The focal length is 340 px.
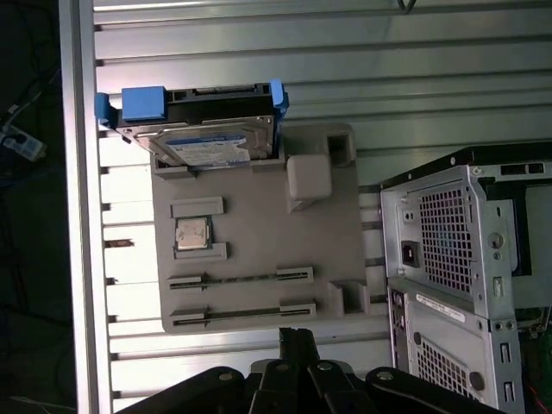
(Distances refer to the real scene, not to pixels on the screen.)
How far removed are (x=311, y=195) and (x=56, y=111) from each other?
1292 millimetres

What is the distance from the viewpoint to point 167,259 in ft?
1.165

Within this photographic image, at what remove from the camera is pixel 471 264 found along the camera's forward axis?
0.208 metres

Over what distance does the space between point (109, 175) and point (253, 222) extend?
16.4cm

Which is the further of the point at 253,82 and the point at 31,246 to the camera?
the point at 31,246

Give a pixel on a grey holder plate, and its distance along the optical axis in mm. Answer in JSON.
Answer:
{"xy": [258, 249], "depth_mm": 359}

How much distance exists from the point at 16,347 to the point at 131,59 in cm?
122.1

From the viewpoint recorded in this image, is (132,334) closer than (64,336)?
Yes

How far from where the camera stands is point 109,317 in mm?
362

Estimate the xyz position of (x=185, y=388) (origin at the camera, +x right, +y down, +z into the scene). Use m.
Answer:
(-0.026, 0.050, 0.095)

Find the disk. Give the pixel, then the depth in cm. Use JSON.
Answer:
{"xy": [210, 146], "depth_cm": 26.8}

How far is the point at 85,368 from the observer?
35.5cm

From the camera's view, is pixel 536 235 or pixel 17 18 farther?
pixel 17 18

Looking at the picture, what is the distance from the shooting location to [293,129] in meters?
0.367

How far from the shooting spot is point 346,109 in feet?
1.236

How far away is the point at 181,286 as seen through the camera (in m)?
0.332

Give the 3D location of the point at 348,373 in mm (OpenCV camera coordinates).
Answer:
(24, 54, 112)

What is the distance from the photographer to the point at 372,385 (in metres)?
0.102

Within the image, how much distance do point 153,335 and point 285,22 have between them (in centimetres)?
37.2

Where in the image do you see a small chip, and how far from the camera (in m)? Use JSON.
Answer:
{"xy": [191, 233], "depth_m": 0.349}
